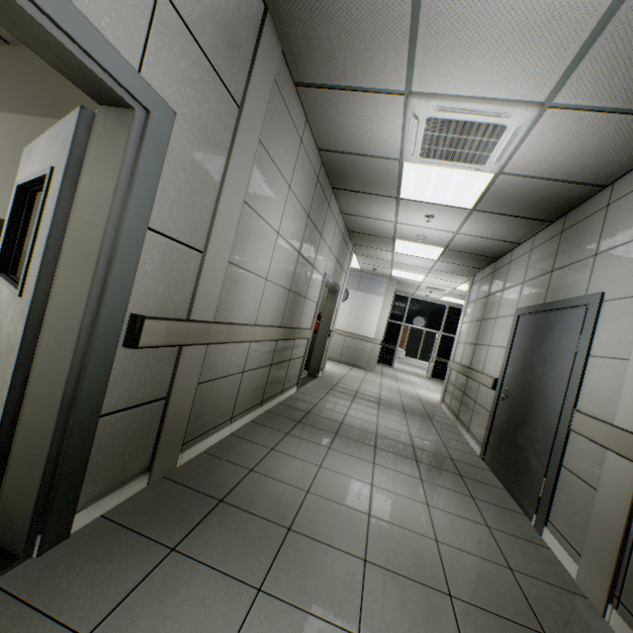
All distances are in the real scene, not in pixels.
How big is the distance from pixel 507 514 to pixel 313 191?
4.03 metres

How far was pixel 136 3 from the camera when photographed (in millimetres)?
1301

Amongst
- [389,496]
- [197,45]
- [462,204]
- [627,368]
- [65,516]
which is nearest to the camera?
[65,516]

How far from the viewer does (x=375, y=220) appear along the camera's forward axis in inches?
221

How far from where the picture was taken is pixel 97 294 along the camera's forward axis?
1.43 metres

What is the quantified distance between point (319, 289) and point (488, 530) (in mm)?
3973

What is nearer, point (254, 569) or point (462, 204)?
point (254, 569)

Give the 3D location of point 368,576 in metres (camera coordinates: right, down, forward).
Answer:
(0.30, 1.49, 1.82)

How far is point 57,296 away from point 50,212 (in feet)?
1.36

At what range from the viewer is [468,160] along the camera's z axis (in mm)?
3125

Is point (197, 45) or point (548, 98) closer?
point (197, 45)

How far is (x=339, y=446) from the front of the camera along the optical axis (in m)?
3.62

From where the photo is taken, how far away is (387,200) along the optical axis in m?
4.65

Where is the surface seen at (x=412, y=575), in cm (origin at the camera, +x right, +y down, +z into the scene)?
(58, 156, 191)

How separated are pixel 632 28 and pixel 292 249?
2955 millimetres

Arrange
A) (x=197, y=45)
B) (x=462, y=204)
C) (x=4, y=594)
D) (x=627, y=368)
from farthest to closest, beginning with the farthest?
(x=462, y=204), (x=627, y=368), (x=197, y=45), (x=4, y=594)

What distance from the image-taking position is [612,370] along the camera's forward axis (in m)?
2.43

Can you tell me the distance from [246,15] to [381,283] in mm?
9439

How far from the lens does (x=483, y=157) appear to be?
3021 mm

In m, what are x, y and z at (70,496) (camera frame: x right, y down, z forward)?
(-1.19, 0.87, 1.53)

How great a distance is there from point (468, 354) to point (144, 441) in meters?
6.17

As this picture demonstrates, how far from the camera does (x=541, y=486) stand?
2.92m
